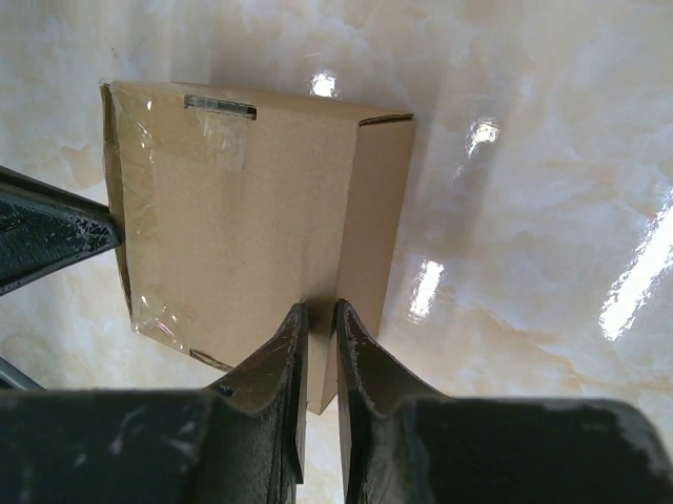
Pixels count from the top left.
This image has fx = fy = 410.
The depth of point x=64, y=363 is 14.2 inches.
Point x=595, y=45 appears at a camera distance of 5.4 inches.
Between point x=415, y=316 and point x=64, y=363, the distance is 13.0 inches.
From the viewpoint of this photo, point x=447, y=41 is 6.1 inches away.
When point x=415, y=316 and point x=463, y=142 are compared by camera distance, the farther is point x=415, y=316.
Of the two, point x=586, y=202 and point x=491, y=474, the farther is point x=586, y=202.
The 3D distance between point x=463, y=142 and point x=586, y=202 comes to 2.0 inches.
